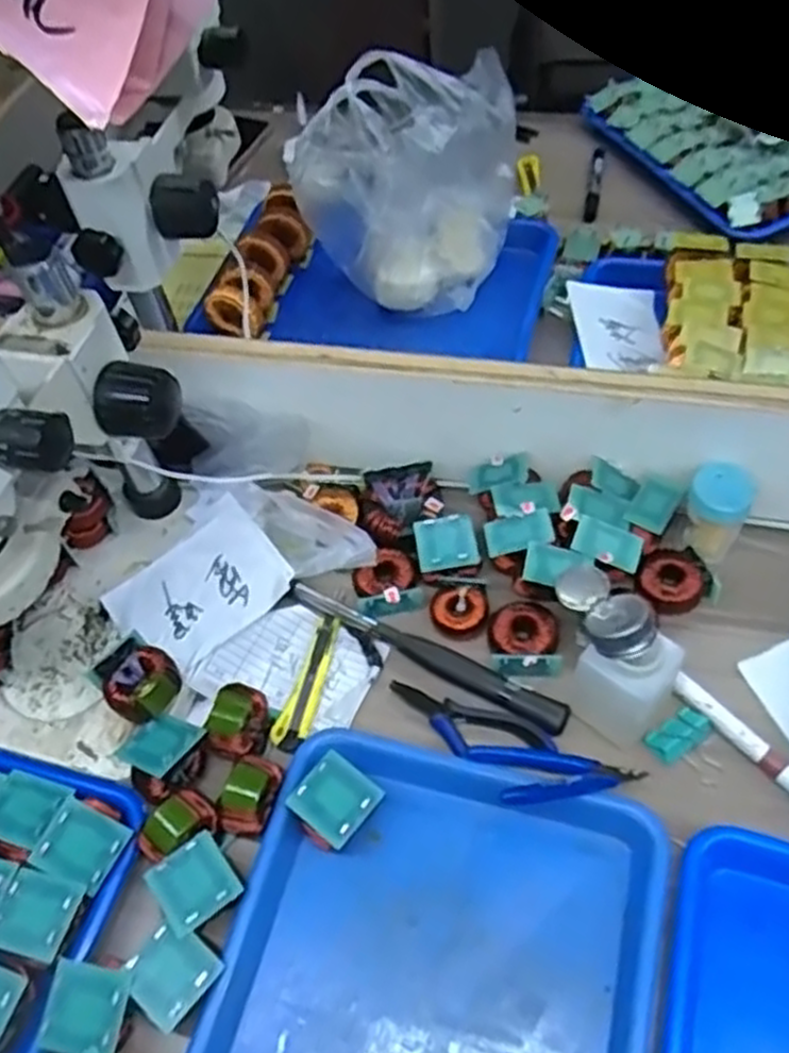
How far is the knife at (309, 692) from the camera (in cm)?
61.0
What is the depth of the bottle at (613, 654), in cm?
54.6
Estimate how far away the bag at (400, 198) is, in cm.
77.4
